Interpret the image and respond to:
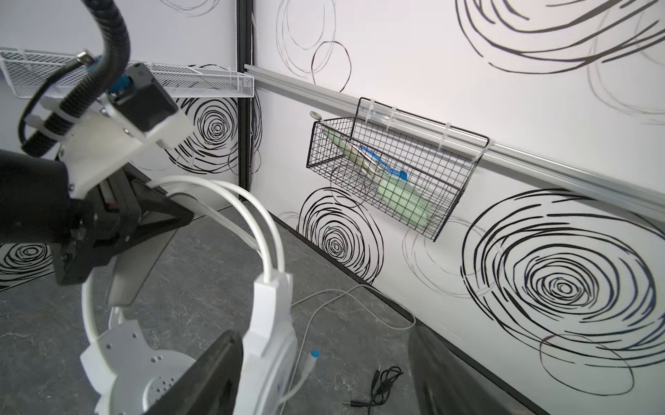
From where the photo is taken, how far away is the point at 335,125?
610 millimetres

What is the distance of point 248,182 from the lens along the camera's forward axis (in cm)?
90.5

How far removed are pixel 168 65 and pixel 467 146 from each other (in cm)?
70.2

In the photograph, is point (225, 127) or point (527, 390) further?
point (225, 127)

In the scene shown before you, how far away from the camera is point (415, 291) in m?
0.606

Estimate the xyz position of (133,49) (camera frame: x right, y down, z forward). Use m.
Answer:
(-0.427, -0.329, 0.518)

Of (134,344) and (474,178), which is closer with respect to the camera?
(134,344)

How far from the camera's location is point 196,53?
61.4 centimetres

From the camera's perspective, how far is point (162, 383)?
210mm

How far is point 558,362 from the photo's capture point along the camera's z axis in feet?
1.488

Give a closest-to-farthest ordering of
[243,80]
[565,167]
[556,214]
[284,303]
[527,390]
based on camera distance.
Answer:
[284,303]
[565,167]
[556,214]
[527,390]
[243,80]

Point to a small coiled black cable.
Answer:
(381, 384)

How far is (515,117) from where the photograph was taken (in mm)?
387

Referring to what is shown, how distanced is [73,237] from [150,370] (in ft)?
0.432

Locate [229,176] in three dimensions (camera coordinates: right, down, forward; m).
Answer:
(-0.351, -0.103, 0.855)

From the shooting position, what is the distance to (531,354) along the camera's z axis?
0.478m

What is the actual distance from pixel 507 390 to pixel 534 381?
5.4 cm

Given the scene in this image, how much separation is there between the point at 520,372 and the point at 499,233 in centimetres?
29.9
